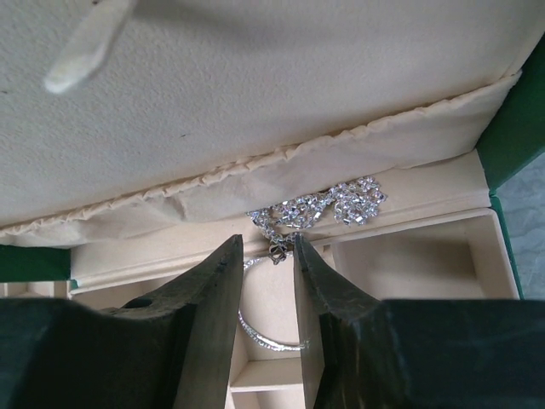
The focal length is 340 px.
The 3D distance between the surface at x=178, y=296 and the surface at x=52, y=198 comes to 7.1 centimetres.
For the surface at x=178, y=296 versus the surface at x=52, y=198, closer to the camera is the surface at x=178, y=296.
Looking at the surface at x=192, y=208 and the surface at x=326, y=281, the camera sits closer to the surface at x=326, y=281.
The image puts the surface at x=222, y=143 at a depth of 9.9 centimetres.
